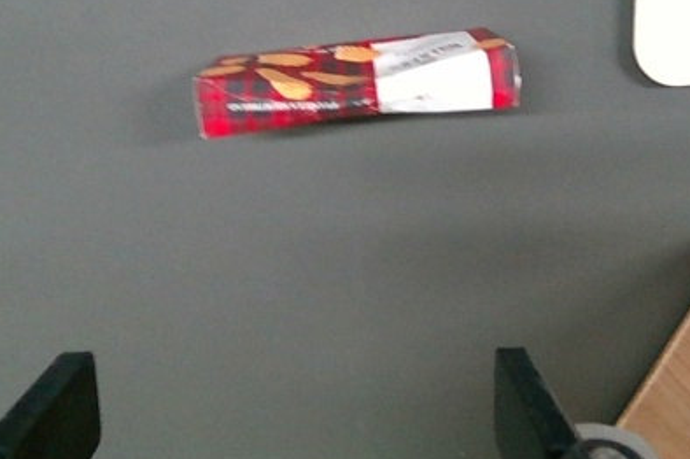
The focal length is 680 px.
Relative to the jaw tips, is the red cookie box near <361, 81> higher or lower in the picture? higher
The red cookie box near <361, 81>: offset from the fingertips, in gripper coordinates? right: 2.7 cm, up: 4.1 cm, forward: 30.1 cm
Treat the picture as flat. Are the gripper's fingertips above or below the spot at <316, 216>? below
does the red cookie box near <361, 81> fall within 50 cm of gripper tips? yes
